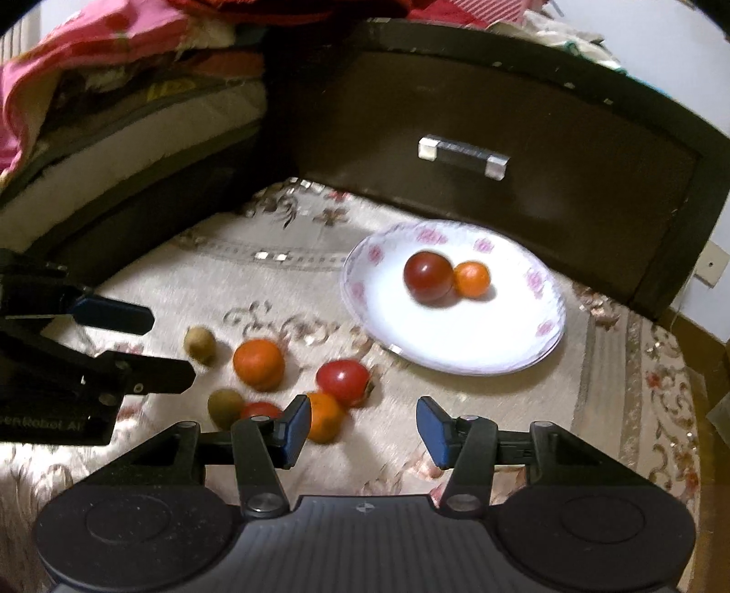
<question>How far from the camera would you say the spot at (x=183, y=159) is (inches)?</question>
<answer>12.7 in</answer>
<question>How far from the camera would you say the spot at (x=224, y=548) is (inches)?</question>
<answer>1.7 in</answer>
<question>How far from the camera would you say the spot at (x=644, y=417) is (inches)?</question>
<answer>7.6 in</answer>
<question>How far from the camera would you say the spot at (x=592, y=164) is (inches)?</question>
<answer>9.2 in</answer>
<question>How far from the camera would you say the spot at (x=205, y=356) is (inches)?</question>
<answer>8.6 in</answer>
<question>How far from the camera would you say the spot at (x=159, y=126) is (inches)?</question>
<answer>10.6 in</answer>
